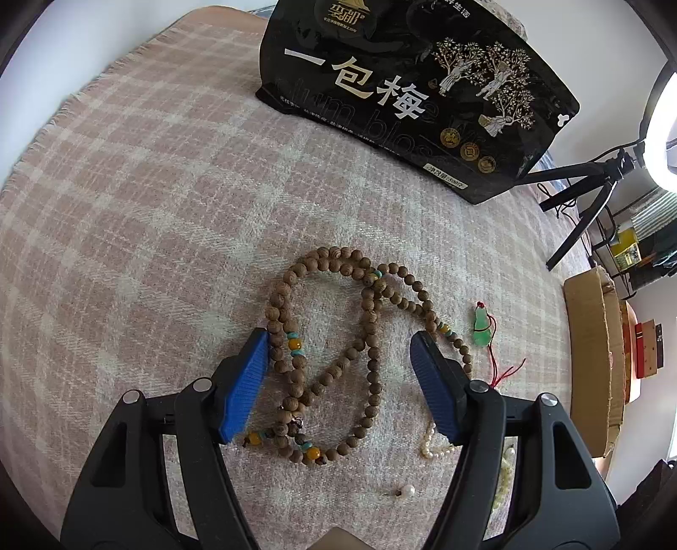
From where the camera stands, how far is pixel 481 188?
204mm

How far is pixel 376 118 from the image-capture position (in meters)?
0.17

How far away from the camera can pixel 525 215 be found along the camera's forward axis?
279 millimetres

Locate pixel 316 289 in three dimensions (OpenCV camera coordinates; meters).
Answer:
(-0.012, 0.012, 0.135)

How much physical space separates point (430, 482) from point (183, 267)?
0.625ft

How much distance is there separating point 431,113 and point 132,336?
9.22 inches

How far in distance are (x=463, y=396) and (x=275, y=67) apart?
220 millimetres

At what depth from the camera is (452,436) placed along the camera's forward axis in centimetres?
6.2

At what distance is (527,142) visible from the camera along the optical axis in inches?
6.09

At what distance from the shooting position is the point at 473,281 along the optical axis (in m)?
0.18

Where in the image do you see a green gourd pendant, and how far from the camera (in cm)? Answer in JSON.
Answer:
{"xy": [481, 324], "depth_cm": 17.0}

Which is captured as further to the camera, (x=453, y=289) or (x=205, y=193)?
(x=453, y=289)

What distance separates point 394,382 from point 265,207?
0.12 m

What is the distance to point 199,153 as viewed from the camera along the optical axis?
0.14 metres

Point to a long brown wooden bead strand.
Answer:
[334,343]

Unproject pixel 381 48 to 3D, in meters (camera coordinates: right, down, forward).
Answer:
(0.028, -0.148, 0.129)

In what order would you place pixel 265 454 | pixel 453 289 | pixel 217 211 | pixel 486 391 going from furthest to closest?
pixel 453 289 → pixel 217 211 → pixel 265 454 → pixel 486 391

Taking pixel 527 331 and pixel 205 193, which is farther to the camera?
pixel 527 331

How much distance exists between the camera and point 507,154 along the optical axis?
16.9cm
